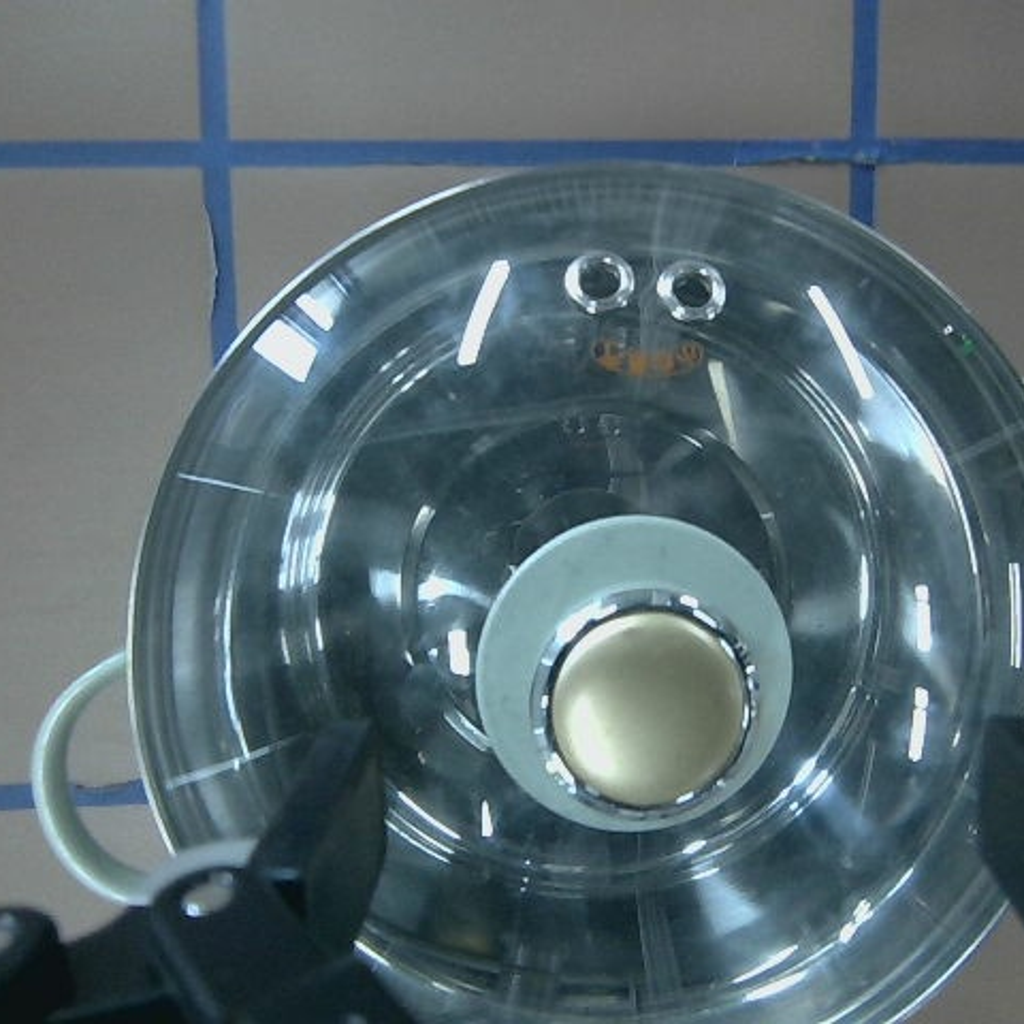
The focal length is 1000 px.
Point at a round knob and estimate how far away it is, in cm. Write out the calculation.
Location: (647, 692)
Edges: (649, 611), (649, 807)
Span in pixels = 807 - 611 = 196 px
True span ≈ 3.7 cm
Depth = focal length × true span / span in pixels = 1000 × 3.7 / 196 = 18.9 cm
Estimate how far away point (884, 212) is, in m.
0.382
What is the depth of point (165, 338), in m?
0.367
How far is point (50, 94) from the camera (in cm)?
35.8
